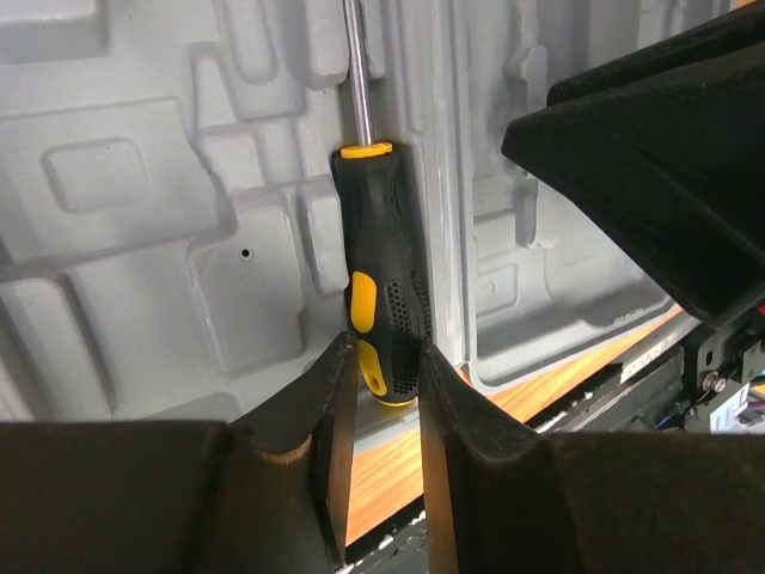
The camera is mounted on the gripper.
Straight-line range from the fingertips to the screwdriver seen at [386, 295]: 23 millimeters.
